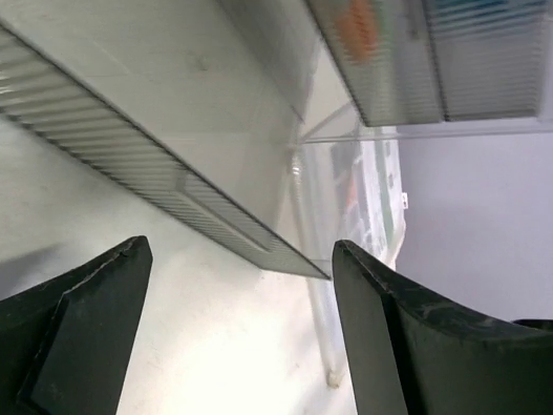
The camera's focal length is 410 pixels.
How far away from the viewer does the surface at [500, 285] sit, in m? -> 0.646 metres
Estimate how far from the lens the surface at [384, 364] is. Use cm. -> 9.4 centimetres
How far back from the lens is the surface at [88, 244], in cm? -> 16.5 centimetres
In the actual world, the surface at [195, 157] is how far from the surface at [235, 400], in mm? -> 156 millimetres
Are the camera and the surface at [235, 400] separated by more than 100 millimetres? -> Yes
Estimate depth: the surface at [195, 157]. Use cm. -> 22.3 centimetres
